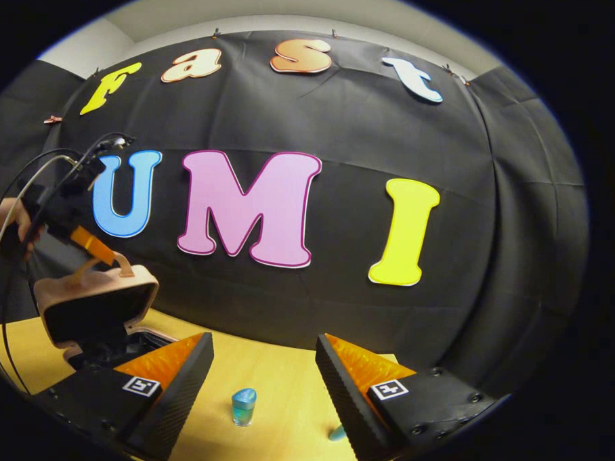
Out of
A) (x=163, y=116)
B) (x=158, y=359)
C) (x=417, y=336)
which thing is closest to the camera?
(x=158, y=359)

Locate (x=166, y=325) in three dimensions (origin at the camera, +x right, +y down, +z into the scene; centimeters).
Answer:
(-46.3, 37.1, 54.9)

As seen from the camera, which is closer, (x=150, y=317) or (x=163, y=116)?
(x=163, y=116)

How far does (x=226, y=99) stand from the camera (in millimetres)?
489

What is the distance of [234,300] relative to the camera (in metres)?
0.559

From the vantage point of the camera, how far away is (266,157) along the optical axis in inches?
19.72

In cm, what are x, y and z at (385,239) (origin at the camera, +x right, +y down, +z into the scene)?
(19.6, 2.5, 51.9)

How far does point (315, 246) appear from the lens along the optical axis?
20.41 inches

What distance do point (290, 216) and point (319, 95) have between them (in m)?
0.410

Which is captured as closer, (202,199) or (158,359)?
(158,359)

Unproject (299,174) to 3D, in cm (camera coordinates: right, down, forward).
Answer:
(-1.5, -15.2, 50.2)

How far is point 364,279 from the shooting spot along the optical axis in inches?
20.88

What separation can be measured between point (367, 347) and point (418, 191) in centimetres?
53.9

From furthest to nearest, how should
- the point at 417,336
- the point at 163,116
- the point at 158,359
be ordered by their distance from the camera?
1. the point at 417,336
2. the point at 163,116
3. the point at 158,359

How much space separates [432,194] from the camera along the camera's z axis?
1.697 ft

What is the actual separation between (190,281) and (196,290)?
3.7cm

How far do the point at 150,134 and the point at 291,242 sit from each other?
0.579 meters

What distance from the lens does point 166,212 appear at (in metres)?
0.510

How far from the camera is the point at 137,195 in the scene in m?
0.487

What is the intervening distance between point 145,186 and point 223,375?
64.6 centimetres

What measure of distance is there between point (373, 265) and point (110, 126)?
96.4 centimetres

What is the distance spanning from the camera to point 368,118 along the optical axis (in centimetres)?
51.2
